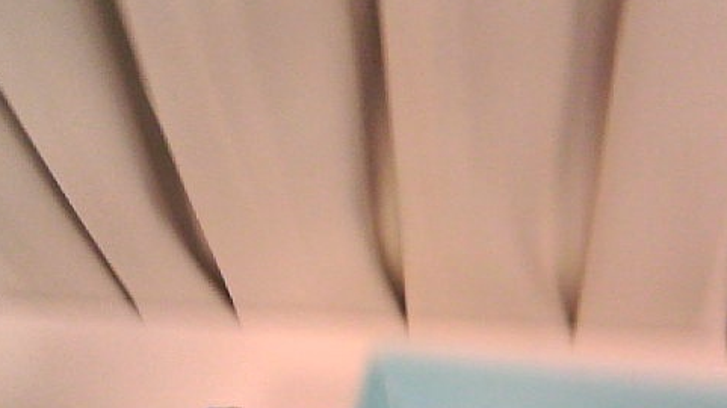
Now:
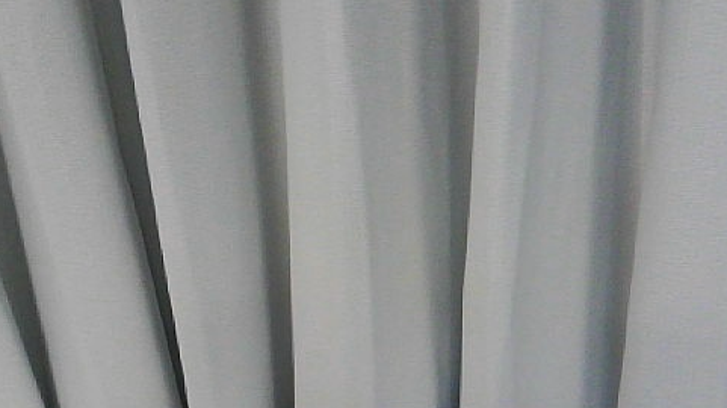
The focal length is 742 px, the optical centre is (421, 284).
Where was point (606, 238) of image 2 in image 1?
out of view
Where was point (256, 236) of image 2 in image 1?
out of view
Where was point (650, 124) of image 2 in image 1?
out of view
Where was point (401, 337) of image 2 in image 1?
out of view
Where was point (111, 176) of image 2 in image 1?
out of view
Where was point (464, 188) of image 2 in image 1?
out of view
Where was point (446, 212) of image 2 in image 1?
out of view
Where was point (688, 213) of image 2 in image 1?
out of view
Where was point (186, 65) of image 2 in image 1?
out of view
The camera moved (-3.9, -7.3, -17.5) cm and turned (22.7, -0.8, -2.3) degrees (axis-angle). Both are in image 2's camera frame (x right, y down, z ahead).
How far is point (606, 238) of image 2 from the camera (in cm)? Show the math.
Match in image 1: out of view, so can't triangulate
Depth ≈ 50.6 cm
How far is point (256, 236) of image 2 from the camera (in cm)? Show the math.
Match in image 1: out of view, so can't triangulate
Depth ≈ 52.9 cm
